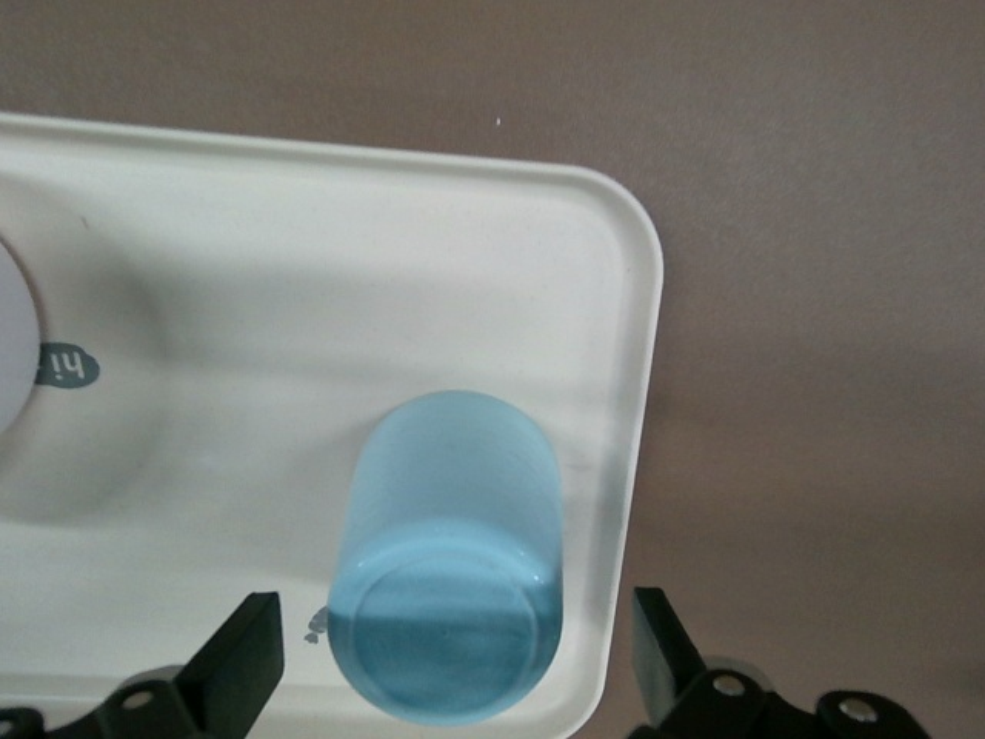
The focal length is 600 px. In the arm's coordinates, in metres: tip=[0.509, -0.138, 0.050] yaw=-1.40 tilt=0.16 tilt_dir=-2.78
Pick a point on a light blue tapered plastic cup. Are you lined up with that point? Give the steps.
Light blue tapered plastic cup: at (450, 578)
Where the gripper would land: (459, 601)
Offset right in the image: about 0.000 m
Offset up in the image: about 0.027 m
Image right, in the arm's axes = (cos(yaw), sin(yaw)) = (cos(-1.40), sin(-1.40)) = (0.170, -0.985)
Image up, in the arm's axes = (-sin(yaw), cos(yaw)) = (0.985, 0.170)
Move = offset right * image right + offset up * image up = 0.000 * (0.170, -0.985) + 0.027 * (0.985, 0.170) = (0.027, 0.005) m
New position = tip + move = (0.509, -0.138) + (0.027, 0.005) = (0.536, -0.133) m
Length of the move = sqrt(0.027^2 + 0.005^2) = 0.027 m
Lined up (within 0.02 m)? 0.027 >= 0.02, so no
